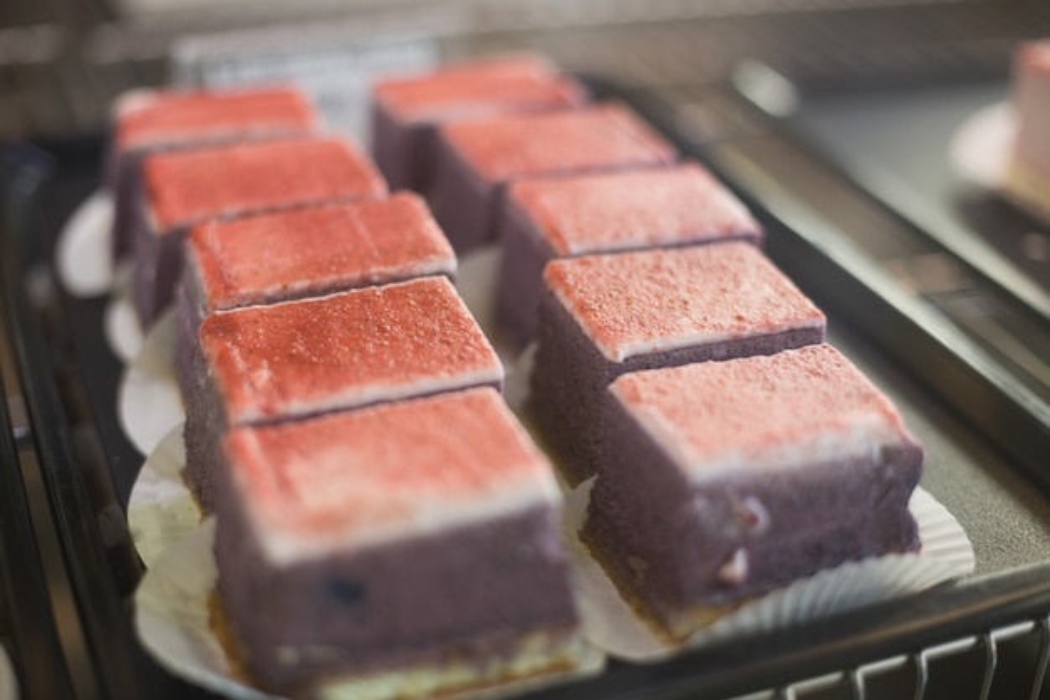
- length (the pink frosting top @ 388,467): 2.5 in
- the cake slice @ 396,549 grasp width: 2.4 in
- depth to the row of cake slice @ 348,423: 15.4 in
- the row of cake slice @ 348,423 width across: 2.8 in
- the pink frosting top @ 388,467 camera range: 14.9 in
